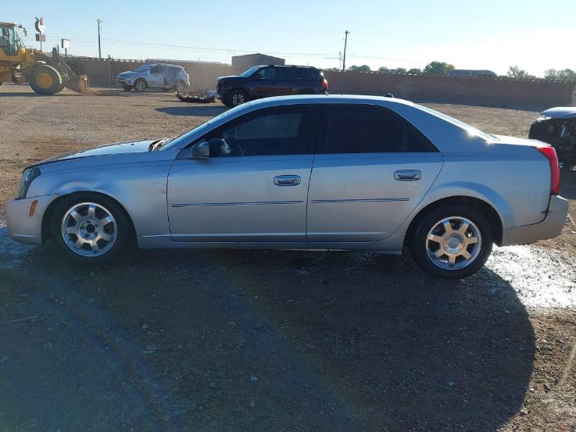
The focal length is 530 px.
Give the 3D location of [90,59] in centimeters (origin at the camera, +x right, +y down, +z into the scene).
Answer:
(-1801, -1424, 4734)

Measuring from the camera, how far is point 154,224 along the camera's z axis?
4.69 meters

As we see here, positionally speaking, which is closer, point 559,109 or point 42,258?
point 42,258

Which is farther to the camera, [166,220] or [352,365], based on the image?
[166,220]

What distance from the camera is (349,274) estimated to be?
16.2ft

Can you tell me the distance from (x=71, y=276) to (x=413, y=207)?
3.08 meters

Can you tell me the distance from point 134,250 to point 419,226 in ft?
9.19

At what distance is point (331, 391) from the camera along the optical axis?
3.17 meters

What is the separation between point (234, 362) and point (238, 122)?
2.29 metres

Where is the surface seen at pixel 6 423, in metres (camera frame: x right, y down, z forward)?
(-1.49, 1.09, 2.78)

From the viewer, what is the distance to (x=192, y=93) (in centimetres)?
3275

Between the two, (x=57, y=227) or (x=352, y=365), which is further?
(x=57, y=227)

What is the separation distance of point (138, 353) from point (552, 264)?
425 cm

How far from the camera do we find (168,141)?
5.24 meters

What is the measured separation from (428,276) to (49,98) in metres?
24.9

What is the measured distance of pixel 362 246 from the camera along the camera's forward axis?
15.8ft

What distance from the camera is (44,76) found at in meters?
26.7

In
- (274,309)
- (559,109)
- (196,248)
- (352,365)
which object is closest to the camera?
(352,365)

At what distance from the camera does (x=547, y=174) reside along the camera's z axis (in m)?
4.69

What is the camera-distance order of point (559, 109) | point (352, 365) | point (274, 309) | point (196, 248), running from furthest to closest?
point (559, 109)
point (196, 248)
point (274, 309)
point (352, 365)

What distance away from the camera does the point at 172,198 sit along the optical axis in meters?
4.62

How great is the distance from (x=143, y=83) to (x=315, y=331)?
111 ft

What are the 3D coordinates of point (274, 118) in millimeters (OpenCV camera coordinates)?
(-123, -902, 4830)
